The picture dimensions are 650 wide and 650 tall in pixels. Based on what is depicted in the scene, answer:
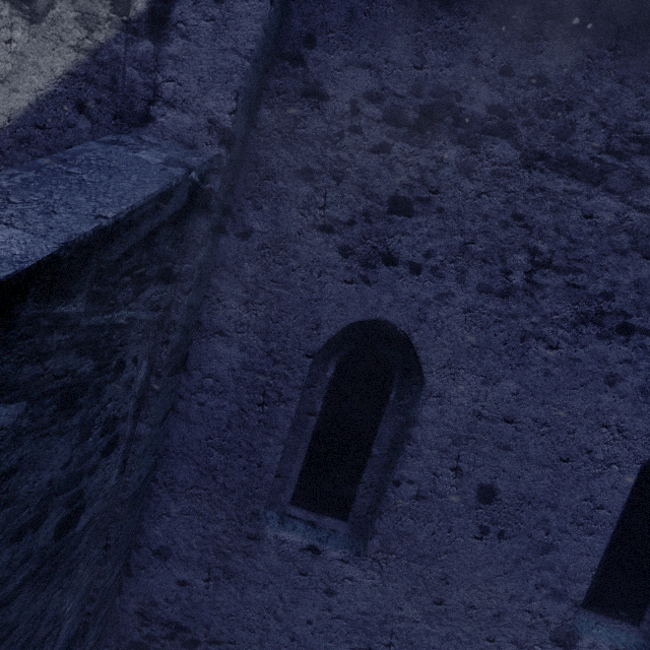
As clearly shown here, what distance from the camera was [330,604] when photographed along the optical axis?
3004 millimetres

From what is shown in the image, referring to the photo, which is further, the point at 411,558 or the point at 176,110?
the point at 411,558

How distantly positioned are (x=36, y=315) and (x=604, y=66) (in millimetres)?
4097

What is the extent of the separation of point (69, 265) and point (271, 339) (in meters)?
1.58

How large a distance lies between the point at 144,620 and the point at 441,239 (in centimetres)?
448

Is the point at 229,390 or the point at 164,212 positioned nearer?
the point at 164,212

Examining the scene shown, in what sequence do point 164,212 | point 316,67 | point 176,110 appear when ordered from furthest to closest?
point 316,67
point 176,110
point 164,212

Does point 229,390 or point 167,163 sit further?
point 229,390

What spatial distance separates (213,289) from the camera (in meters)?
2.84

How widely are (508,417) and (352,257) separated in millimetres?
1904

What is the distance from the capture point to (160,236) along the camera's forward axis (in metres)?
2.08

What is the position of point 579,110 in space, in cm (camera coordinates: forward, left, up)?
(255, -200, 169)

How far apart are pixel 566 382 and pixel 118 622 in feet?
15.4

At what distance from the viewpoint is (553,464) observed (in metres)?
2.78

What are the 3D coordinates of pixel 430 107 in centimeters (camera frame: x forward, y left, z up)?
(262, -85, 176)

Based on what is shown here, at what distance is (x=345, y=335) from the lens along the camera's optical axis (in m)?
3.00

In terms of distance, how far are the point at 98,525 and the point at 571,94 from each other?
496cm

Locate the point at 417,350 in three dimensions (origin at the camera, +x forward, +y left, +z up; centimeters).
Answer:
(278, -79, -22)

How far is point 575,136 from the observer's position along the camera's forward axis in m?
2.57

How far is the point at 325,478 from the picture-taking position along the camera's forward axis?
3.12 metres

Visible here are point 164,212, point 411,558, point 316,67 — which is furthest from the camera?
point 411,558

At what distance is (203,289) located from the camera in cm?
281

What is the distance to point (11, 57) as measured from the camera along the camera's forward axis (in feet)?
7.97
